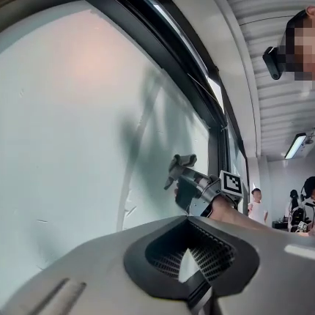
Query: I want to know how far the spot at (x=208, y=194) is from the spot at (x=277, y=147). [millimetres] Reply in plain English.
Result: distance from the spot at (x=208, y=194) to the spot at (x=277, y=147) is roughly 3348 mm
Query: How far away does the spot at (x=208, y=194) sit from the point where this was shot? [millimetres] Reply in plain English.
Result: The spot at (x=208, y=194) sits 219 mm from the camera.
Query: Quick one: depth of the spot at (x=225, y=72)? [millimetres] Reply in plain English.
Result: Measured from the camera, the spot at (x=225, y=72) is 922 mm away.
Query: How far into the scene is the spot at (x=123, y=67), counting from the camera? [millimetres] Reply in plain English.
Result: The spot at (x=123, y=67) appears at a camera distance of 252 mm.
